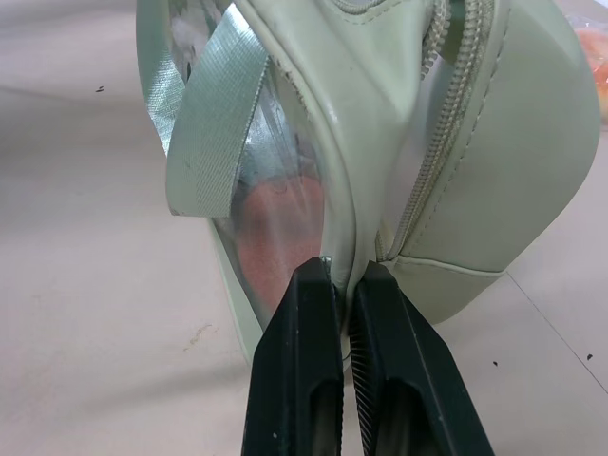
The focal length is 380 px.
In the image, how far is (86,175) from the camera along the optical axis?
9.26 inches

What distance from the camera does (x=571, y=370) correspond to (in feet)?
0.604

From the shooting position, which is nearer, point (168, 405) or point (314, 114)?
point (314, 114)

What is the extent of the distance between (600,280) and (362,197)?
213 millimetres

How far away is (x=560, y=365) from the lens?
185 mm

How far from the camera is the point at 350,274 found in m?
0.080

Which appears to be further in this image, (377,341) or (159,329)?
(159,329)

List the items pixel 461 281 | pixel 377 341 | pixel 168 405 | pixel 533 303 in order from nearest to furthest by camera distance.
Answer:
1. pixel 377 341
2. pixel 461 281
3. pixel 168 405
4. pixel 533 303

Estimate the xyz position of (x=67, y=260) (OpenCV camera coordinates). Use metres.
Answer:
(-0.125, 0.018, 0.200)

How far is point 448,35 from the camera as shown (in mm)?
79

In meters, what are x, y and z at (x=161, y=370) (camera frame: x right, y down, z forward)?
(-0.064, 0.067, 0.172)

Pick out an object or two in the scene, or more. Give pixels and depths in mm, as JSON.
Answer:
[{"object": "zipper", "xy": [446, 133], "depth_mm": 84}]

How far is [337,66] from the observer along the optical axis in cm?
7.5

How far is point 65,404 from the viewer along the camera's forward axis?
6.36 inches

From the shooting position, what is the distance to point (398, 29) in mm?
77

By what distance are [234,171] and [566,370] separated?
189 mm

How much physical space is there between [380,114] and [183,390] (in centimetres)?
15.0

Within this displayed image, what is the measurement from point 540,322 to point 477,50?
17.6cm
